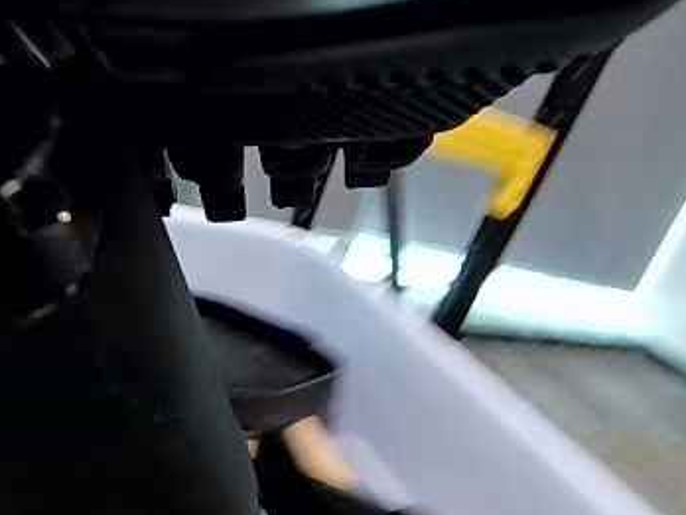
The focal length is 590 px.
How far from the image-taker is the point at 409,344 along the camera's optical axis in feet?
1.071

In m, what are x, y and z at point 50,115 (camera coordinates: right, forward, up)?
(-0.026, 0.052, 0.013)

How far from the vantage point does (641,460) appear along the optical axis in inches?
49.72

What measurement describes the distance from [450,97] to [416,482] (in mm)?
262

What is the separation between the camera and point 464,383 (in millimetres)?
294

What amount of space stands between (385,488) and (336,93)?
0.277 meters

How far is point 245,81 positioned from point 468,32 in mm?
19

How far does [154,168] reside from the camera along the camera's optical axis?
7.0cm

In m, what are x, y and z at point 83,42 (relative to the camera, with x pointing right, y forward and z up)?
(-0.022, 0.052, 0.018)

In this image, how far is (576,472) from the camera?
0.247m

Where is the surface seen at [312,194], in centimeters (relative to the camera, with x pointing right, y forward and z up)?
(-0.6, 12.3, 1.2)

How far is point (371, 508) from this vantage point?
9.38 inches

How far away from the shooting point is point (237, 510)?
0.071m

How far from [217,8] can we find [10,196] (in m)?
0.023

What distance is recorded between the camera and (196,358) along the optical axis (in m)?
0.068

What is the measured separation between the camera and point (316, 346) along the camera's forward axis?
36.4 centimetres
